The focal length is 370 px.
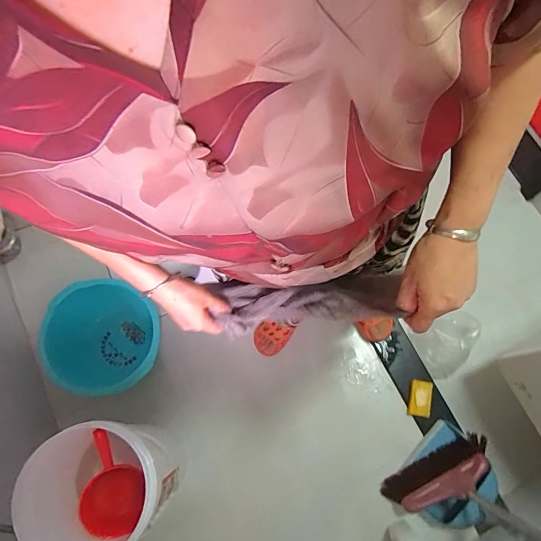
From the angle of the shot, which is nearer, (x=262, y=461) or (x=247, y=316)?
(x=247, y=316)

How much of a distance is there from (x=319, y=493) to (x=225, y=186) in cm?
111.9

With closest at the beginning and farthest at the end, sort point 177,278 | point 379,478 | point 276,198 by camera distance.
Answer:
point 276,198 → point 177,278 → point 379,478

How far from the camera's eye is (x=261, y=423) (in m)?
1.144

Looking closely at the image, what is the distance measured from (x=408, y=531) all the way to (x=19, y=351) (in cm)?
126.6

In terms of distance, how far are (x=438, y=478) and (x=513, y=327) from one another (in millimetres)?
629

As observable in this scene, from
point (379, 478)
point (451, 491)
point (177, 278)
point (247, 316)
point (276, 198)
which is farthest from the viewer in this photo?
point (379, 478)

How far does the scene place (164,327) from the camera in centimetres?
123.3

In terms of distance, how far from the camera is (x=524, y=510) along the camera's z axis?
3.179 feet

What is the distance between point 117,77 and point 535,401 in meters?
1.299

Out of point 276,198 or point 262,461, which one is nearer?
point 276,198

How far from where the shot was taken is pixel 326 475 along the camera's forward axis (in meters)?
1.074

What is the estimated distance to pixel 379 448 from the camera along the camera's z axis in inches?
42.43

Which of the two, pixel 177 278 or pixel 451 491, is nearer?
pixel 177 278

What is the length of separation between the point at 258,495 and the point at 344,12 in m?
1.187

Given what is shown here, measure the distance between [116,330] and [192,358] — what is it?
0.846ft

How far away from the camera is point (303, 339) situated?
1.235 meters

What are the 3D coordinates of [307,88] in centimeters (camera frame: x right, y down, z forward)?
(1.8, -8.3, 17.9)

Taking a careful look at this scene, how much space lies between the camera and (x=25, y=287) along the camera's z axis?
1.389 m

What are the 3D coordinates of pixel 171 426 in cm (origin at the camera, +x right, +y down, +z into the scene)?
(-29.4, 47.3, 111.3)

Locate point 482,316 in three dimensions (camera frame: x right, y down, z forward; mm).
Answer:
(815, 178, 1351)

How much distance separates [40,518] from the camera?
83.6cm

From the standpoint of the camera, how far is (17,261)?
1428 mm
